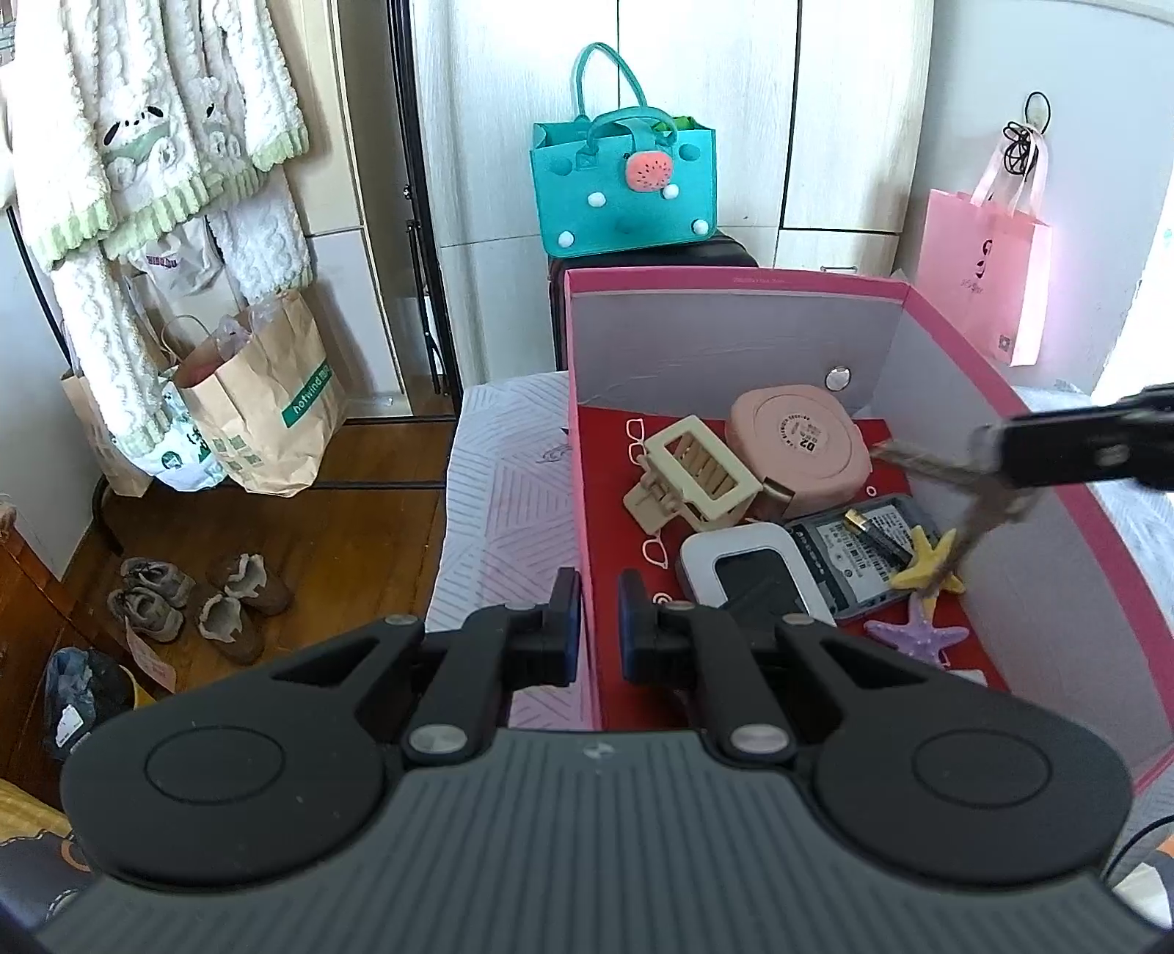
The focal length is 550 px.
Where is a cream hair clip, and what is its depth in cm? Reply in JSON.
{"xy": [694, 473], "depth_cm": 25.9}
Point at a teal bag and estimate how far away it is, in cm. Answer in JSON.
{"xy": [624, 187], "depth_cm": 77.5}
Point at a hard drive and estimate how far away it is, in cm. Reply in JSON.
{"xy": [866, 553], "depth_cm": 24.5}
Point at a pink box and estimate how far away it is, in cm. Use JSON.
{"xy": [737, 277], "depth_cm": 27.6}
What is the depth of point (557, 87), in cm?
79.6
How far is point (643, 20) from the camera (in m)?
0.724
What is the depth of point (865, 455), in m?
0.263
